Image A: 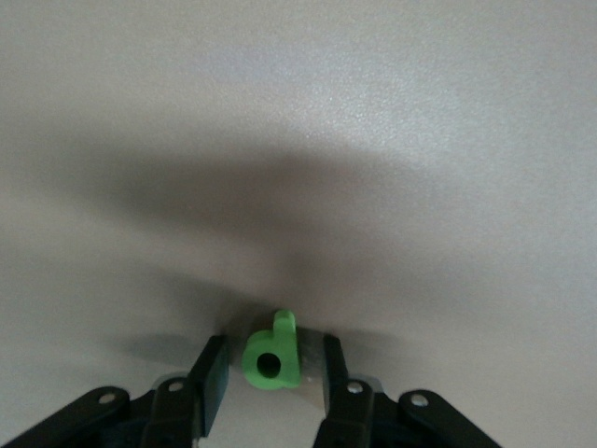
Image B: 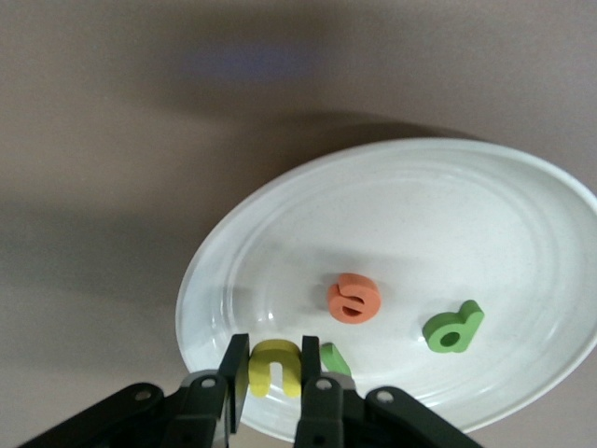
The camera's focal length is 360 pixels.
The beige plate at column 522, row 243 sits 0.164 m from the camera.
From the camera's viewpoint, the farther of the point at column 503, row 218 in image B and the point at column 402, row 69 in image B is the point at column 503, row 218 in image B.
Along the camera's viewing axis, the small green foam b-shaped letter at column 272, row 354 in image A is 0.154 m out.
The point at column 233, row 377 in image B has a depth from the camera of 0.126 m.
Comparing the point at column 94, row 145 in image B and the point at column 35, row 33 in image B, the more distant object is the point at column 94, row 145 in image B.
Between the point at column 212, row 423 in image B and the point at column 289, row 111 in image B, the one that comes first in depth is the point at column 212, row 423 in image B.
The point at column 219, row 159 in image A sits 0.140 m from the camera.
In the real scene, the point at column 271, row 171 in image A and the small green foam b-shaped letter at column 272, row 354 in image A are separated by 0.078 m, point to point.
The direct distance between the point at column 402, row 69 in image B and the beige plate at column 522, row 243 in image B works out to 0.097 m.
